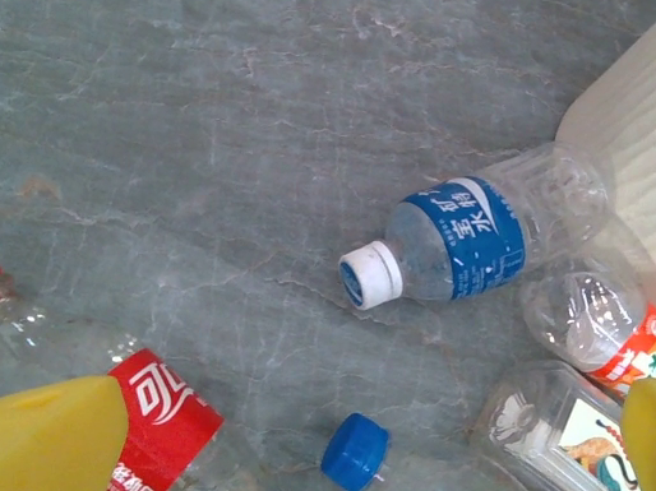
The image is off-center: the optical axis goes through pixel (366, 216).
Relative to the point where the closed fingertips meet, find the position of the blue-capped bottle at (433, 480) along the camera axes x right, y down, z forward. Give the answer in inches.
(1.2, 3.6, 5.7)
